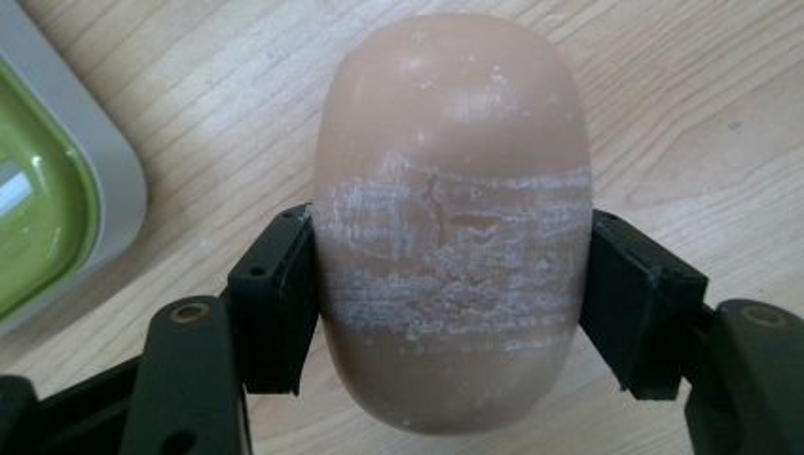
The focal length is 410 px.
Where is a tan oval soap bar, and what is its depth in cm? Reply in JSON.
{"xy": [454, 194], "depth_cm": 6.3}
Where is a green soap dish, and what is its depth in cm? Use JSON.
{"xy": [71, 171], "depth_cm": 8.8}
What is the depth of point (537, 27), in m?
0.11
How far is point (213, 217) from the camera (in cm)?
12.2
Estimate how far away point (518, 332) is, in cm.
7.1
